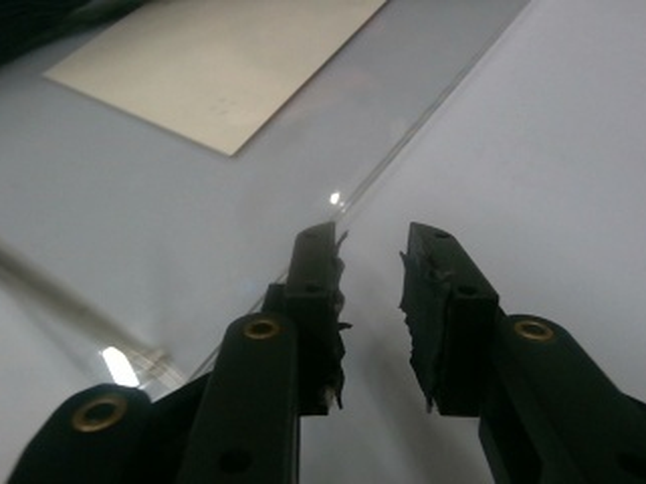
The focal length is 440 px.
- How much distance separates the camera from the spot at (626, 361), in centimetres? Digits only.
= 11.4
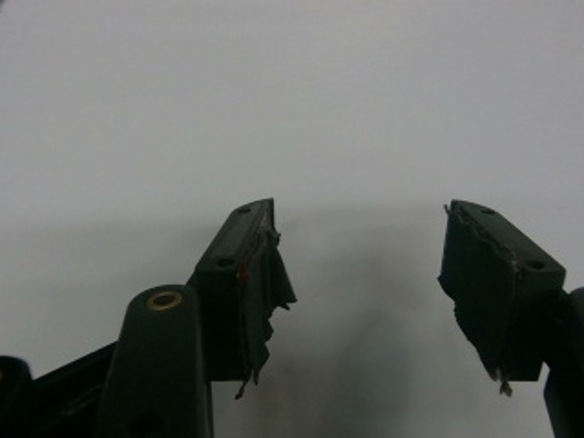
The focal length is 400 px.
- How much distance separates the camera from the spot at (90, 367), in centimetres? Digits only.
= 6.7
